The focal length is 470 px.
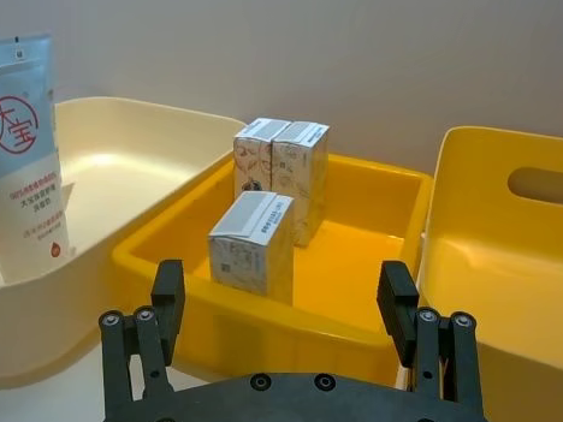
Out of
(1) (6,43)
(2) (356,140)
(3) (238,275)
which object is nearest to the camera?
(3) (238,275)

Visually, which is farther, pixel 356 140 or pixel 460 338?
pixel 356 140

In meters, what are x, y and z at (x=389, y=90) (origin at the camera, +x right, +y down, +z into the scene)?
(0.102, -0.115, 0.451)

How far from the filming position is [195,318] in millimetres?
286

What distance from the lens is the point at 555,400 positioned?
18.1 centimetres

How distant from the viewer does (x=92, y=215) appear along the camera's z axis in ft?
1.557

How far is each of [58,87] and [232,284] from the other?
0.478m

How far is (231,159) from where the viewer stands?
440 mm

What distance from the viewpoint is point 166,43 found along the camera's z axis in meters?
0.521

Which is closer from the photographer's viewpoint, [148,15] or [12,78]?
[12,78]

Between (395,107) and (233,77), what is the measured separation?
0.176 meters

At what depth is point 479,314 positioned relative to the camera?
39.0 centimetres

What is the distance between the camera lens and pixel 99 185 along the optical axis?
53.4 centimetres

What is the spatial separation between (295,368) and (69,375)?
0.480 ft

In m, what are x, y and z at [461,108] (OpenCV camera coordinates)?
(0.163, -0.094, 0.434)

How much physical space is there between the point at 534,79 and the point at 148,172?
416mm

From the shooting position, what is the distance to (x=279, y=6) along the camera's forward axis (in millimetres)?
455

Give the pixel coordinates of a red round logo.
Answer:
(13,126)
